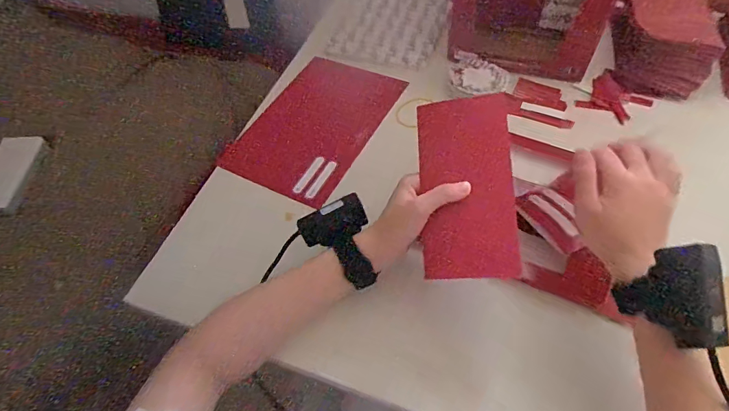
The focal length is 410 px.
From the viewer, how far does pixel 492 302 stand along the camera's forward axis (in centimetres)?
38.8

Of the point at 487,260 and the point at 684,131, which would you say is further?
the point at 684,131

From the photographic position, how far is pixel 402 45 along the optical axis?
670 mm

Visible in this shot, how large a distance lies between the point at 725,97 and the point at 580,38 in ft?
0.715

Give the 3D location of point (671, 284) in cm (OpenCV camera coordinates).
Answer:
(22.2, 5.7, 29.7)

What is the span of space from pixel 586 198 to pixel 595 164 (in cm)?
3.1

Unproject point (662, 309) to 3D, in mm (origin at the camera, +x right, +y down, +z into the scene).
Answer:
(218, 76, 301)

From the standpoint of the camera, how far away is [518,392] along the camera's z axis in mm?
368

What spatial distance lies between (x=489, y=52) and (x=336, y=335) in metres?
0.480

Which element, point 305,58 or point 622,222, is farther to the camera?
point 305,58

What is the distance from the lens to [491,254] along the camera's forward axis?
1.222ft

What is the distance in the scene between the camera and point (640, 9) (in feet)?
2.020

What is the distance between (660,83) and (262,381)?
2.167 feet

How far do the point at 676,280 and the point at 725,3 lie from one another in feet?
1.911

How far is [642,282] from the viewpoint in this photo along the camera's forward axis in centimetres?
31.3

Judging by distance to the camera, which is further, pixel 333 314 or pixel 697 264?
pixel 333 314

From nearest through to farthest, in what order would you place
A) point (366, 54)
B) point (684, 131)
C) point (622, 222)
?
point (622, 222) < point (684, 131) < point (366, 54)

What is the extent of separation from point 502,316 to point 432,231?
0.103 metres

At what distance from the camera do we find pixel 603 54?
62.8 cm

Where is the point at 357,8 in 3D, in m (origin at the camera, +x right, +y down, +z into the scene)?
(-0.012, -0.355, 0.743)

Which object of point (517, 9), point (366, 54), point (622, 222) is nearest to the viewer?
point (622, 222)

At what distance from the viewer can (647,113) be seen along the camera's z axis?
0.560m

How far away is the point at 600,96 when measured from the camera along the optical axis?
586mm
